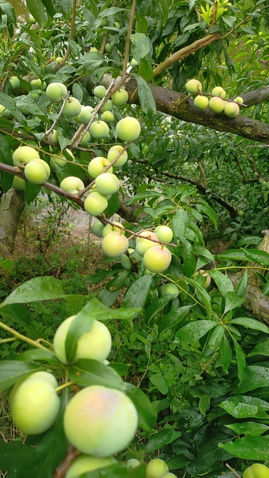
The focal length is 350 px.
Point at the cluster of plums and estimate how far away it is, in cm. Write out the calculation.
Location: (214, 100)
Endpoints: (186, 87), (239, 111)
Apparent size = √((239 - 186)² + (111 - 87)²) = 58 px
Physical size ≈ 13.3 cm
Distance = focal length · physical size / apparent size = 350 · 13.3 / 58 = 80.3 cm
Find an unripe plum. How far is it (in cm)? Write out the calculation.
Location: (100, 421)
Endpoints: (63, 417), (136, 425)
Apparent size = √((136 - 63)² + (425 - 417)²) = 73 px
Physical size ≈ 4.7 cm
Distance = focal length · physical size / apparent size = 350 · 4.7 / 73 = 22.5 cm
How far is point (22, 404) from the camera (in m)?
0.237
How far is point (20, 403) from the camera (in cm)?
23.9
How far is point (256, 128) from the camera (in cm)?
84.2
